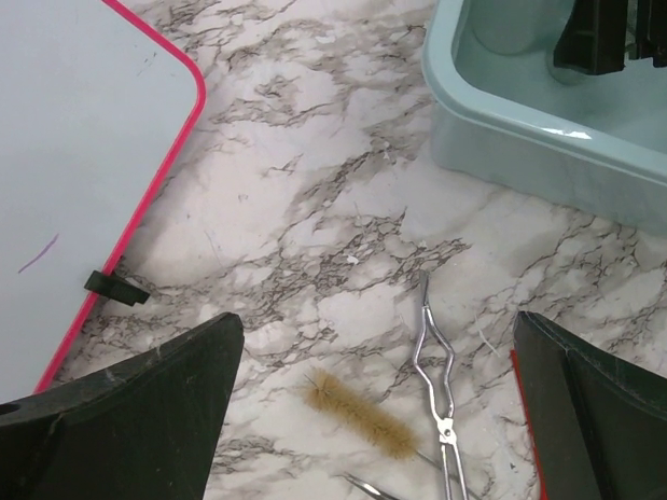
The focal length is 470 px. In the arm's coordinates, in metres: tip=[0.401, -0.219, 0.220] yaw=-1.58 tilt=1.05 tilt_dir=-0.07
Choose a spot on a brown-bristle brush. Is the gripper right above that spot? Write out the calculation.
Brown-bristle brush: pixel (330, 398)
Going straight down, the gripper lands at: (363, 336)
Offset right in the image ≈ -0.023 m
Offset up in the image ≈ -0.043 m
Image right, in the arm's axes = (cos(yaw), sin(yaw)) = (cos(-1.58), sin(-1.58)) = (-0.009, -1.000)
Image up, in the arm's axes = (-sin(yaw), cos(yaw)) = (1.000, -0.009)
Move = offset right × image right + offset up × image up = -0.023 × (-0.009, -1.000) + (-0.043) × (1.000, -0.009) = (-0.043, 0.023) m
New position = tip + move = (0.401, -0.219) + (-0.043, 0.023) = (0.358, -0.196) m
Length of the move = √((-0.043)² + 0.023²) = 0.049 m
Lined up (within 0.02 m)? 0.049 ≥ 0.02, so no
